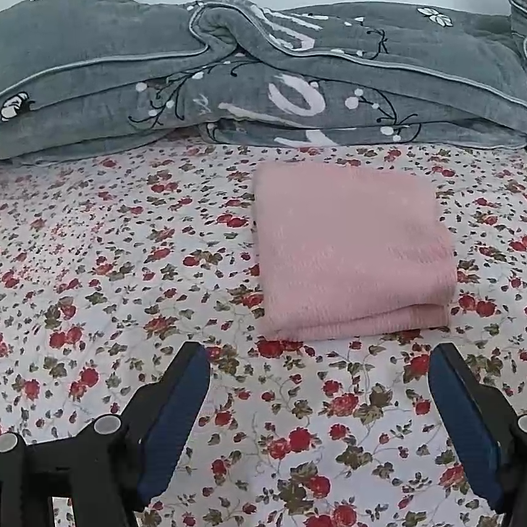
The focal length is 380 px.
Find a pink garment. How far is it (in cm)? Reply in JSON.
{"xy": [353, 249], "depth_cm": 35.2}
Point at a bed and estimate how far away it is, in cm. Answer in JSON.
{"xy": [77, 253], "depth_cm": 40.8}
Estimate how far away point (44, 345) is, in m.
0.304
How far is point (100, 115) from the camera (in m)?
0.535
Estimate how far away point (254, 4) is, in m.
0.675
